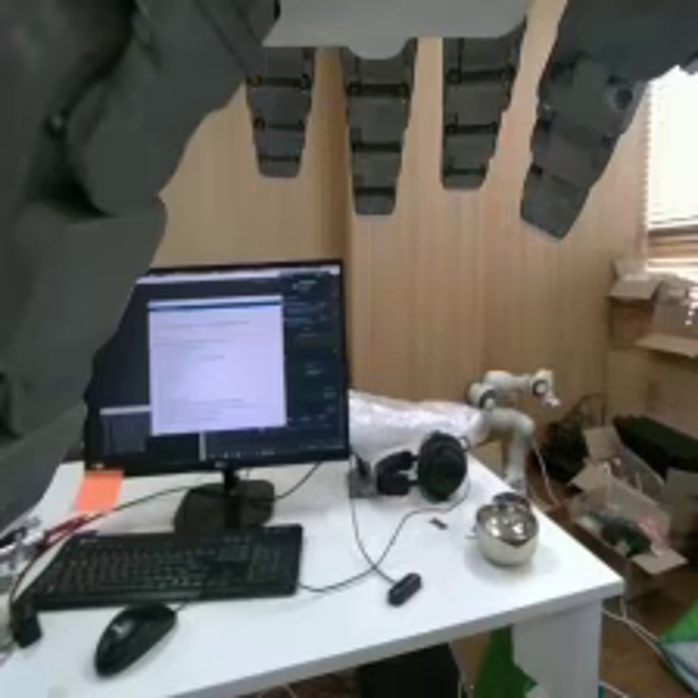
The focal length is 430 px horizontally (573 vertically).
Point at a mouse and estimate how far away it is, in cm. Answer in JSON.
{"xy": [135, 637], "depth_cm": 58.1}
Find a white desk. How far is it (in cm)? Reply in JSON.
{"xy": [465, 593], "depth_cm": 68.8}
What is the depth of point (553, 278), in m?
2.977
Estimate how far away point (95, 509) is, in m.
0.824
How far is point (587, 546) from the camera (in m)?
1.987
